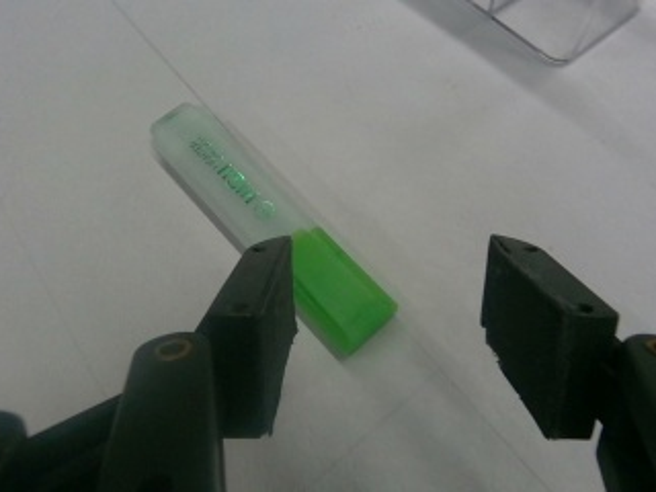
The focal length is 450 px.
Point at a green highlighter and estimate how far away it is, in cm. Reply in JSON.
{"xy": [216, 167], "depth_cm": 16.4}
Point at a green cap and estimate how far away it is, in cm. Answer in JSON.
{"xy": [345, 306], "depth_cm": 14.3}
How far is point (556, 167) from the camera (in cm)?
17.4
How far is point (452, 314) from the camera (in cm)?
15.3
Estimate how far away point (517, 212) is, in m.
0.167
